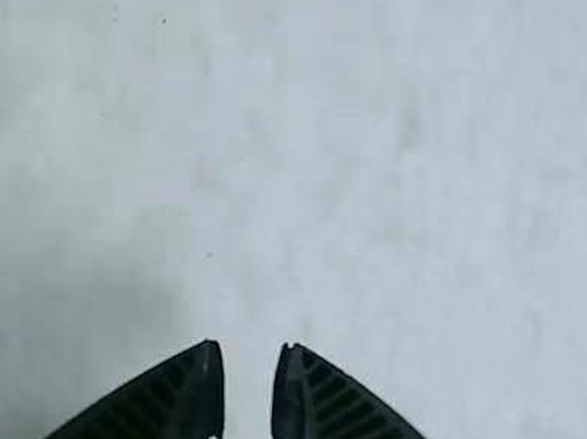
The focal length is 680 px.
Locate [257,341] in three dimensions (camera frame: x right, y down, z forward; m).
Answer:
(-0.008, 0.027, 0.150)

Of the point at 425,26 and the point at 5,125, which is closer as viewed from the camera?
the point at 5,125

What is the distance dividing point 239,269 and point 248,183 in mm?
21

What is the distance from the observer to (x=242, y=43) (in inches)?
6.59

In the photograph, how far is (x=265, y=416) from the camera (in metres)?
0.147

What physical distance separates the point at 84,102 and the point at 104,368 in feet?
0.188

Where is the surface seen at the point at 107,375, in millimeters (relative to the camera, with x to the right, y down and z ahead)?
(-38, 32, 136)

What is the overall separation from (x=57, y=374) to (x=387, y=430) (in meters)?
0.068

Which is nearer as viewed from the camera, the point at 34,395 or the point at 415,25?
the point at 34,395

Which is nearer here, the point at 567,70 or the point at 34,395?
the point at 34,395

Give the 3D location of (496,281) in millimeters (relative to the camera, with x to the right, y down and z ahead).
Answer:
(52, 16, 179)

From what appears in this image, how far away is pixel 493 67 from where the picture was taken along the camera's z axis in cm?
19.6

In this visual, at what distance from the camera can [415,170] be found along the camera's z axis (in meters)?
0.178

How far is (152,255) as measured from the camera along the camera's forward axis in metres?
0.146

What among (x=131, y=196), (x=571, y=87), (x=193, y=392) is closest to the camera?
(x=193, y=392)

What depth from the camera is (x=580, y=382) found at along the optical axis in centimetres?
18.1

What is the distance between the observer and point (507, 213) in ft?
0.610

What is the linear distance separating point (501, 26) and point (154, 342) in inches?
5.23

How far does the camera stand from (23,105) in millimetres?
143

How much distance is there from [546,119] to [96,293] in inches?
5.28

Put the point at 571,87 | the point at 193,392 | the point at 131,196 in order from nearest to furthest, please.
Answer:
the point at 193,392 < the point at 131,196 < the point at 571,87

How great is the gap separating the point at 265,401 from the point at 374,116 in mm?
77

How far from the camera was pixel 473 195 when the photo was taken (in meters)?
0.183
